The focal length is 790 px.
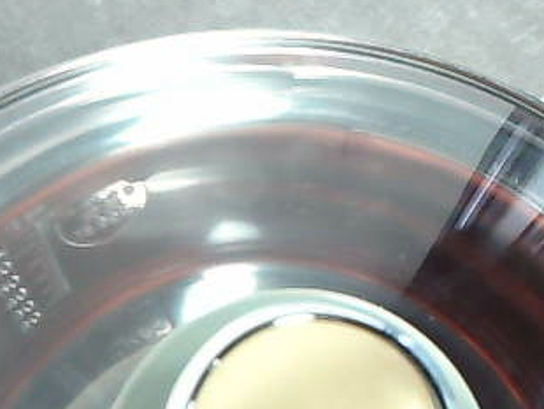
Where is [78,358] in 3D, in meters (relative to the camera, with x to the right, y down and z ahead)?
(-0.049, 0.039, 0.201)

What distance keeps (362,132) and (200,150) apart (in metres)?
0.040

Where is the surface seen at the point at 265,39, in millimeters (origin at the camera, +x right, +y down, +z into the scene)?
(-1, -39, 196)

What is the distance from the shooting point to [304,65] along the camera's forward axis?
7.71 inches

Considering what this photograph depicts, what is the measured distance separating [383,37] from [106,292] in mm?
240

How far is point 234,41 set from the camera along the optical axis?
0.640 feet

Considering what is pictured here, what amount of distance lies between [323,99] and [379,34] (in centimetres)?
21.3

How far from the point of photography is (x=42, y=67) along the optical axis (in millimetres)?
373

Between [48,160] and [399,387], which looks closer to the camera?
[399,387]

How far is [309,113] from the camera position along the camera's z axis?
0.647 feet

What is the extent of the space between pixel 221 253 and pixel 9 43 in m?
0.218

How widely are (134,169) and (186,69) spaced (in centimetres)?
2.7

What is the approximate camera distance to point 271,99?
0.644ft

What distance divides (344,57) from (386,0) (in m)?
0.225

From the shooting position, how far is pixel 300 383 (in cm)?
11.0

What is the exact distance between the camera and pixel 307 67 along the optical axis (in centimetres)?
19.6

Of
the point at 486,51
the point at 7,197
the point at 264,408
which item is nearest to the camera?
the point at 264,408

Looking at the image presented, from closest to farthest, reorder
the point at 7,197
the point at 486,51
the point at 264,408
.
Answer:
the point at 264,408 → the point at 7,197 → the point at 486,51

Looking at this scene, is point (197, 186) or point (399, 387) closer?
point (399, 387)

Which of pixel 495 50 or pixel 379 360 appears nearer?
pixel 379 360

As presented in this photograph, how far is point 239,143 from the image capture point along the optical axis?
0.651ft

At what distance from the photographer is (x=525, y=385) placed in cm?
20.1

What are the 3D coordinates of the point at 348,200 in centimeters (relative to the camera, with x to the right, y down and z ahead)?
(1.9, -0.1, 20.3)
